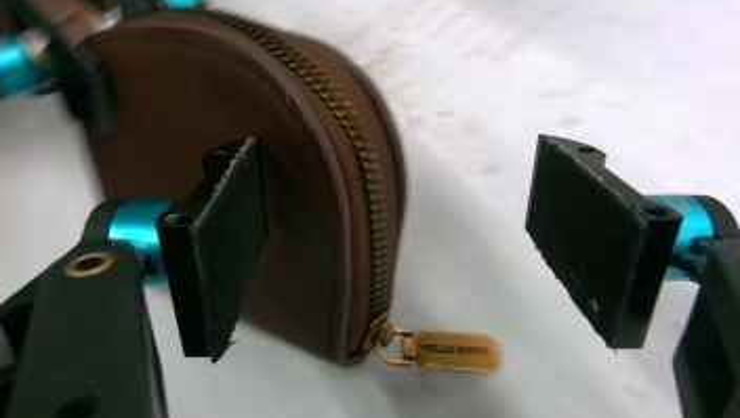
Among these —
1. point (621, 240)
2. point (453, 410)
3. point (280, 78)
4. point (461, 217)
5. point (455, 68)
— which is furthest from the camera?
point (455, 68)

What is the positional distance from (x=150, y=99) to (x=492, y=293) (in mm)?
108

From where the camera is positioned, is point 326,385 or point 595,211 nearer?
point 595,211

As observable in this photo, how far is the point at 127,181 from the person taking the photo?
143 millimetres

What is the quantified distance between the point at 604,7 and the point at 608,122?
59mm

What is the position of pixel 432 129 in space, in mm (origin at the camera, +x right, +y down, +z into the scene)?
(23, -30, 172)

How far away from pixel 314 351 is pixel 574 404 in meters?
0.07

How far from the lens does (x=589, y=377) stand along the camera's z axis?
11.7 centimetres

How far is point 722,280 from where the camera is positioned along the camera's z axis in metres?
0.06

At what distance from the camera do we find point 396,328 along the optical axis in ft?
0.44

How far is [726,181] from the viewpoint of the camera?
0.432ft

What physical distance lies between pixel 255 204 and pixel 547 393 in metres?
0.09

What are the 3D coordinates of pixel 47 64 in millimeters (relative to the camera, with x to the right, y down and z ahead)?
(-90, -40, 123)

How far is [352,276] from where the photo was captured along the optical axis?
0.10 meters

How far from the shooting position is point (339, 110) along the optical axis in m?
0.10

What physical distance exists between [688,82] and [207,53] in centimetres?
15.1

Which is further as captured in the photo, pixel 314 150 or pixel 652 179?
pixel 652 179

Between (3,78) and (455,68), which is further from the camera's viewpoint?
(455,68)

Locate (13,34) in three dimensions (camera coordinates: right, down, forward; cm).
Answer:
(-10.7, -5.3, 13.3)

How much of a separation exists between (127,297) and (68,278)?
1.1 cm

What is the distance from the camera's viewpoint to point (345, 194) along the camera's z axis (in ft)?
0.32

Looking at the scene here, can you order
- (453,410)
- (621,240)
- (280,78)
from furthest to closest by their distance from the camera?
(453,410), (280,78), (621,240)

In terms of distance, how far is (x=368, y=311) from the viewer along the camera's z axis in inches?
4.73
